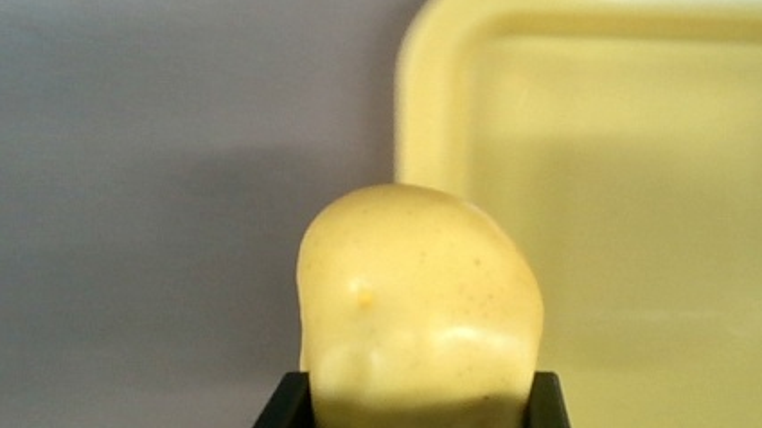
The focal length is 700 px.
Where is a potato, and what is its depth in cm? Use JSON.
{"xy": [419, 331], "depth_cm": 12.8}
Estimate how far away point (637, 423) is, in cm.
28.0
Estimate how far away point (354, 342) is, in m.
0.132
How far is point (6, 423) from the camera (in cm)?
27.2
